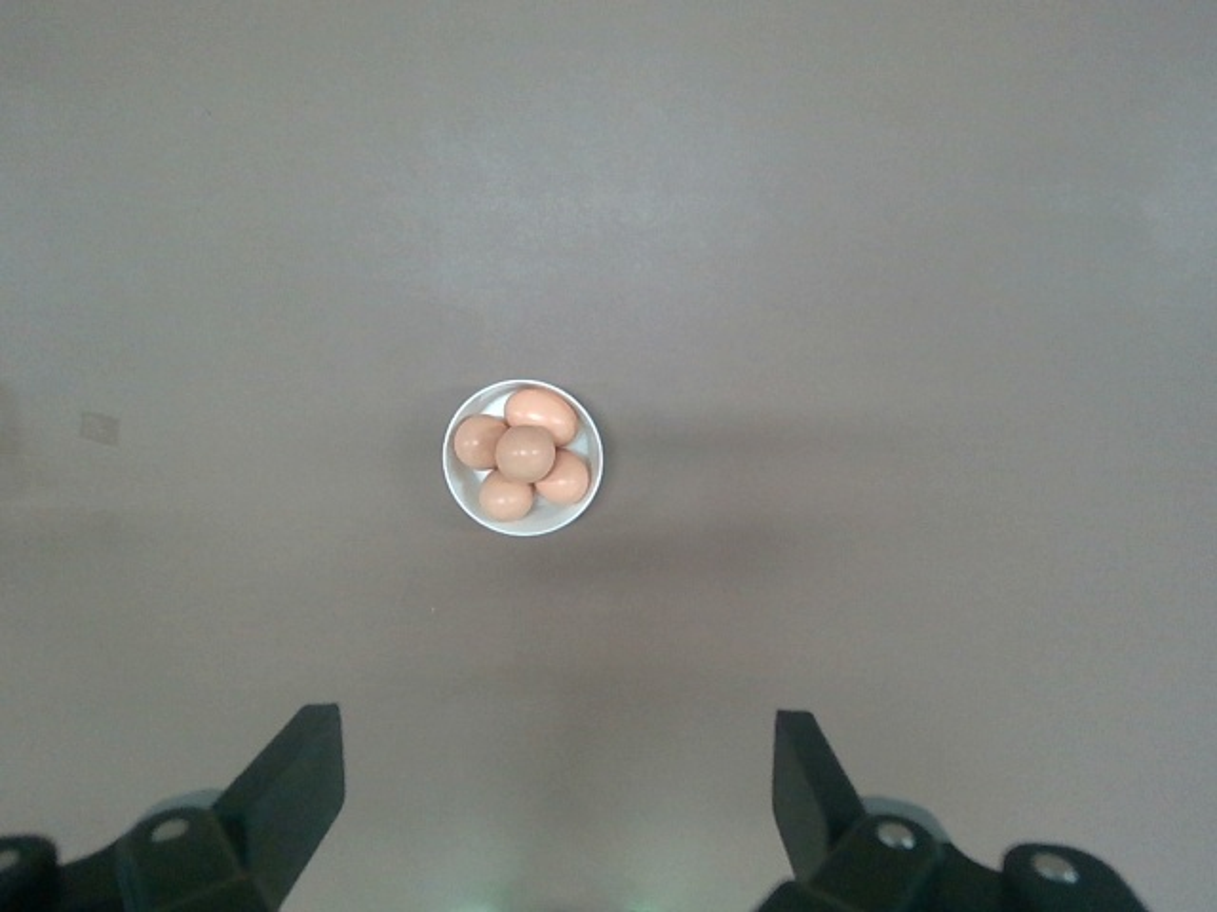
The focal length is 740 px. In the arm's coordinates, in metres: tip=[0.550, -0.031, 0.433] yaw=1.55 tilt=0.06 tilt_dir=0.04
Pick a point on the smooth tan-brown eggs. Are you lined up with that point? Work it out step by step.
Smooth tan-brown eggs: pixel (525, 455)
Spot straight below the gripper: (591, 442)
Gap right in the image ≈ -0.047 m
Gap up in the image ≈ -0.002 m
Image right, in the arm's axes = (cos(yaw), sin(yaw)) = (cos(1.55), sin(1.55)) = (0.021, 1.000)
Image up, in the arm's axes = (-sin(yaw), cos(yaw)) = (-1.000, 0.021)
Move = gap right × image right + gap up × image up = -0.047 × (0.021, 1.000) + (-0.002) × (-1.000, 0.021) = (0.001, -0.047) m
New position = tip + move = (0.550, -0.031) + (0.001, -0.047) = (0.551, -0.078) m
Length of the move = √(0.001² + (-0.047)²) = 0.047 m
Lined up (within 0.02 m)? 0.047 ≥ 0.02, so no
